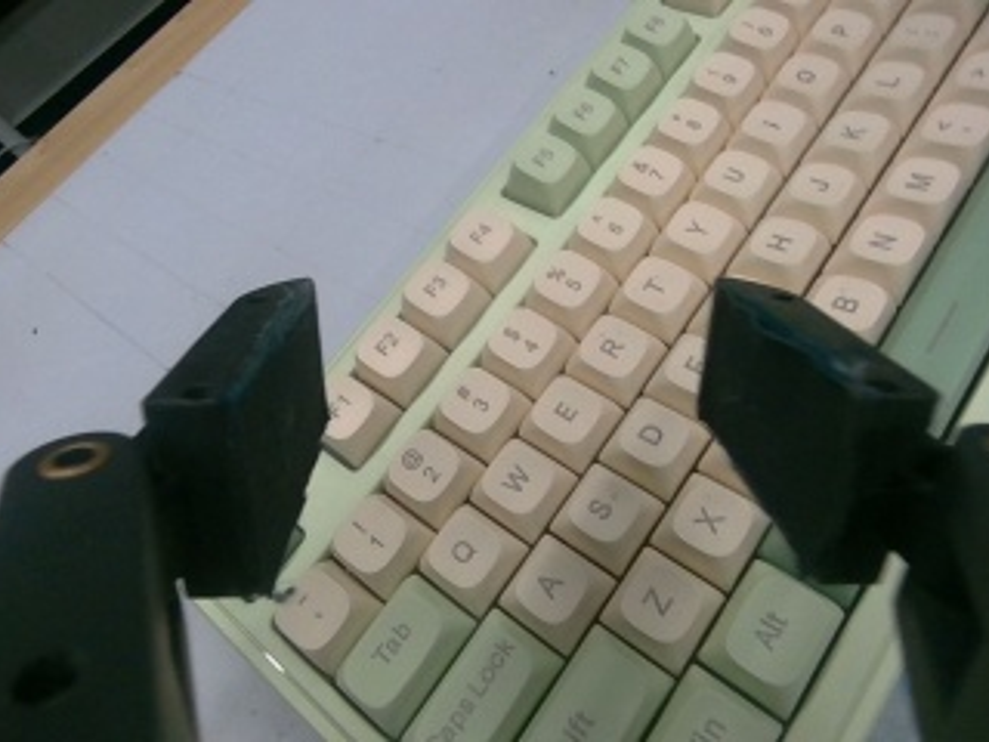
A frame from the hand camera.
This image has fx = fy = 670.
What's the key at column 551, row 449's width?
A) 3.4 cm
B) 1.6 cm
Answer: B
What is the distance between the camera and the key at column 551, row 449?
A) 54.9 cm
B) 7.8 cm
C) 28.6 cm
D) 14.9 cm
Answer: D
